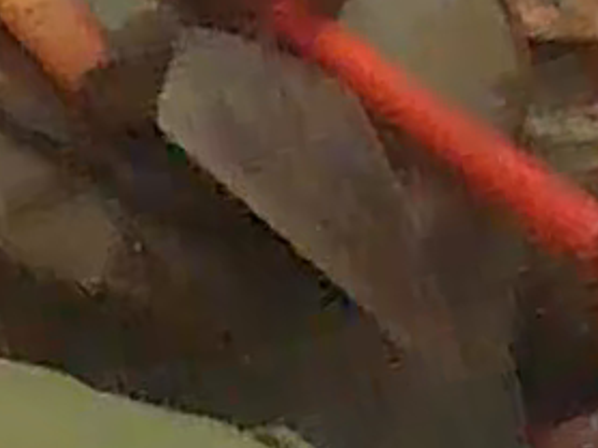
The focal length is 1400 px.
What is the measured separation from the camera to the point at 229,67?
0.54 m

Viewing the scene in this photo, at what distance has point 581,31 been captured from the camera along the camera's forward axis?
2.742 feet

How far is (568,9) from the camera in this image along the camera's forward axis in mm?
837

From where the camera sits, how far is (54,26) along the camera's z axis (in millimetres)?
583

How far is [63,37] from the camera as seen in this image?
0.58 metres

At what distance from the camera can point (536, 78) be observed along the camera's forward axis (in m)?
0.83

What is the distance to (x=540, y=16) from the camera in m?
0.84

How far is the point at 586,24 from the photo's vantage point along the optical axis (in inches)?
32.90
